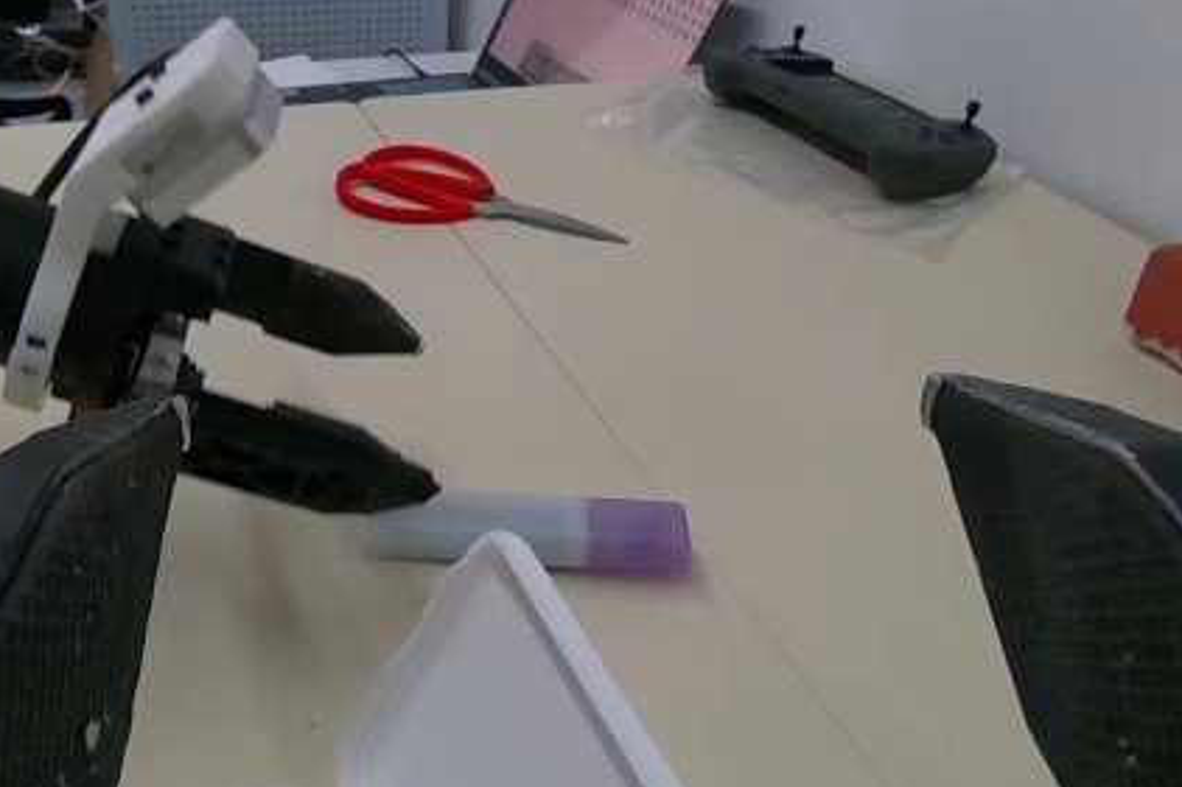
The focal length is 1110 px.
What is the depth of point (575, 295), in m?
0.56
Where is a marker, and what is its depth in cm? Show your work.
Pixel: (575, 533)
Edges: (368, 524), (687, 539)
Size in the image = sqrt((687 - 368)**2 + (539 - 524)**2) = 319 px
True size ~ 10.9 cm
Depth = focal length * true size / size in the image = 1110 * 10.9 / 319 = 37.9 cm
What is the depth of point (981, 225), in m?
0.66
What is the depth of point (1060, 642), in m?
0.08
